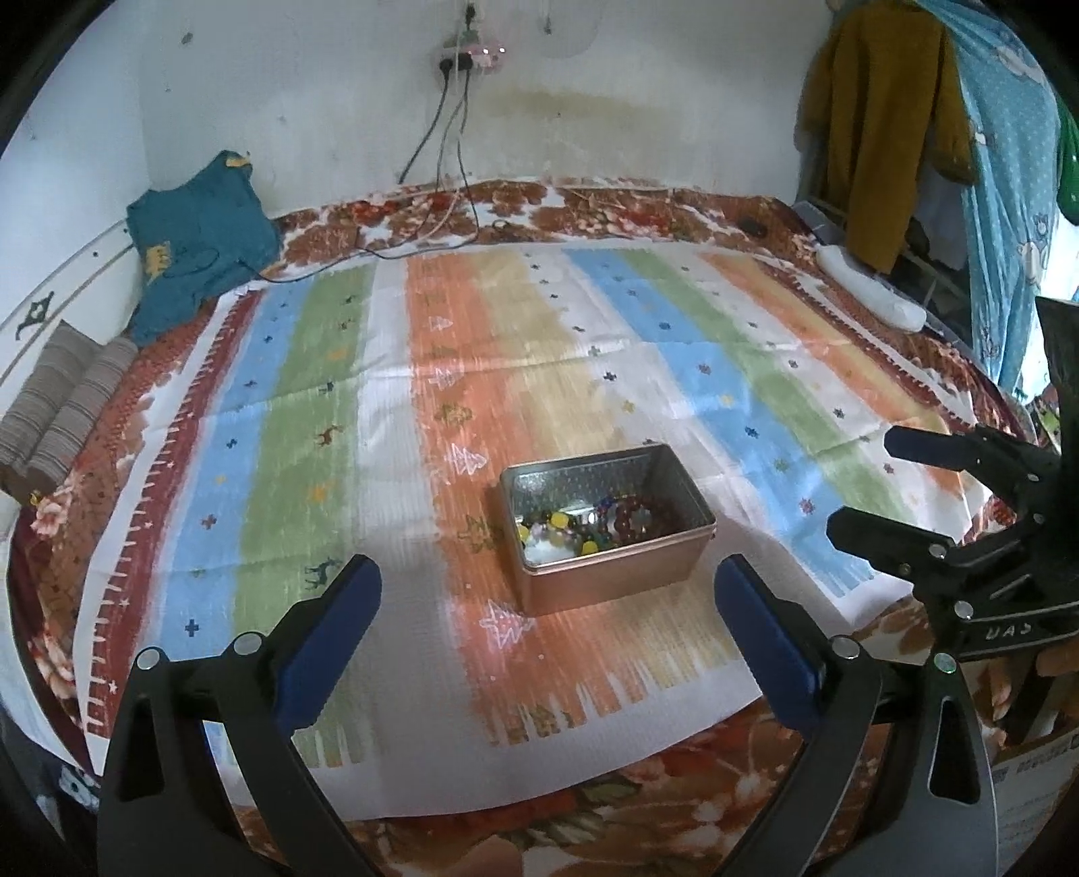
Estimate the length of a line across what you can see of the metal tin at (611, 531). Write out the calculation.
Physical size: about 11.2 cm
Edges: (596, 454), (624, 596)
Size in pixels = sqrt((624 - 596)^2 + (596 - 454)^2) = 145 px
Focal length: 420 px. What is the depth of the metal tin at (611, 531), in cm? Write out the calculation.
Depth = focal length * physical size / size in pixels = 420 * 11.2 / 145 = 32.4 cm
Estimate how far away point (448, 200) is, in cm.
91.2
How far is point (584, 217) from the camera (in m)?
0.92
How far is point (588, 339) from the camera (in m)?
0.55
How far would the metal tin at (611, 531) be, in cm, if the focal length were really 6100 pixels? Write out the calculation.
Depth = focal length * physical size / size in pixels = 6100 * 11.2 / 145 = 471.2 cm
